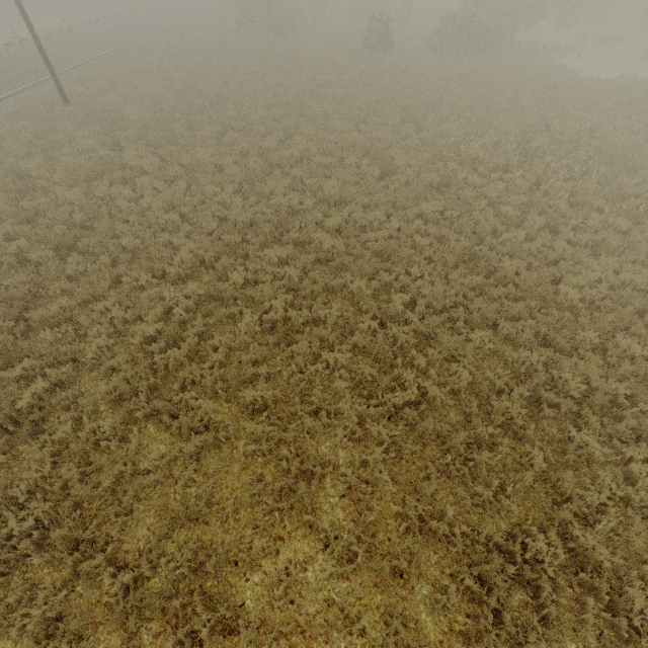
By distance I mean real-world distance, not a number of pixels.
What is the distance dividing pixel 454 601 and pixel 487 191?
40.0 feet

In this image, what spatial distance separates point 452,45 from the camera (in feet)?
95.9

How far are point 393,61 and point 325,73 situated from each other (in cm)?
867

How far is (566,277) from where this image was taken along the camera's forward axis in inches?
354

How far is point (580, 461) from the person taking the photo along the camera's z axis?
5.82 meters

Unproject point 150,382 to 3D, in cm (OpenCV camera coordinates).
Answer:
(-357, 120, 666)

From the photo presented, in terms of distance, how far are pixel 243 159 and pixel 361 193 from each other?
5.21 metres

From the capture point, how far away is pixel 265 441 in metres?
6.04

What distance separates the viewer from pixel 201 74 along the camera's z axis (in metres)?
24.0

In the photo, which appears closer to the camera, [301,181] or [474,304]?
[474,304]

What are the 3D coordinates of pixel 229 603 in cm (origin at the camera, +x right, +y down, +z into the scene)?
(-134, 397, 459)

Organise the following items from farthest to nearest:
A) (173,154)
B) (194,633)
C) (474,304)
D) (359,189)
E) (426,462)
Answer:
(173,154), (359,189), (474,304), (426,462), (194,633)

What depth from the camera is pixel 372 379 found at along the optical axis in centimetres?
664

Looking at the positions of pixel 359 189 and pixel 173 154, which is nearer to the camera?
pixel 359 189

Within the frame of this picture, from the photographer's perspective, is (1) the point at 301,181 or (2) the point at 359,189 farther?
(1) the point at 301,181

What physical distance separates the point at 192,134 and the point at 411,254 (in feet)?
43.9

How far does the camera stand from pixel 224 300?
28.6 feet

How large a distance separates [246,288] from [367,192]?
640cm

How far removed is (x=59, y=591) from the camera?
4656 mm

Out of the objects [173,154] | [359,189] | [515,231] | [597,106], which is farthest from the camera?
[597,106]
